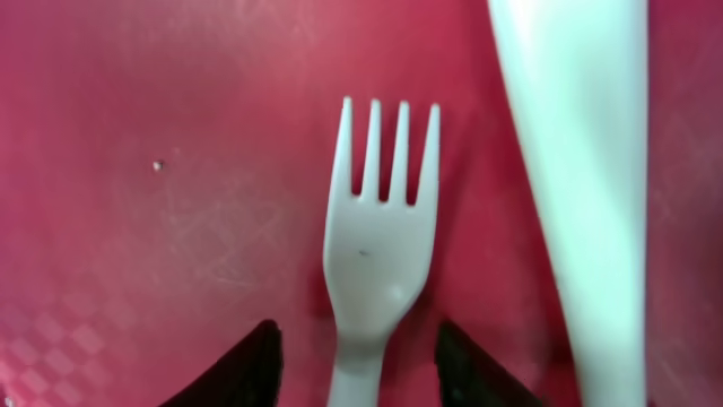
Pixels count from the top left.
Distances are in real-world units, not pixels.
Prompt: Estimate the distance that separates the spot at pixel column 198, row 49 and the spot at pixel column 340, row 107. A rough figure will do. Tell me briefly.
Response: ~0.04 meters

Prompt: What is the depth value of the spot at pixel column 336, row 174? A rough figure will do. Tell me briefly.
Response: Maybe 0.08 meters.

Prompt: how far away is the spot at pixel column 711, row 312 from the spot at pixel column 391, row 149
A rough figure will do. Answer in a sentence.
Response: The distance is about 0.08 meters.

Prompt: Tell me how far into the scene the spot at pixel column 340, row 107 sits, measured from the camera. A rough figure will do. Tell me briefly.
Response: Close to 0.08 meters.

